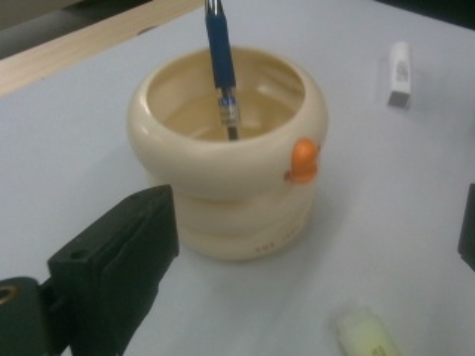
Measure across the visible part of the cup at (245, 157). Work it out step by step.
Actual size ≈ 12.5 cm
Endpoints: (191, 54), (290, 242)
Size in pixels = √((290 - 191)² + (242 - 54)²) = 212 px
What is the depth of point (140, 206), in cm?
7.8
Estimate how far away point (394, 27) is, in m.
0.426
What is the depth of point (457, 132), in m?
0.300
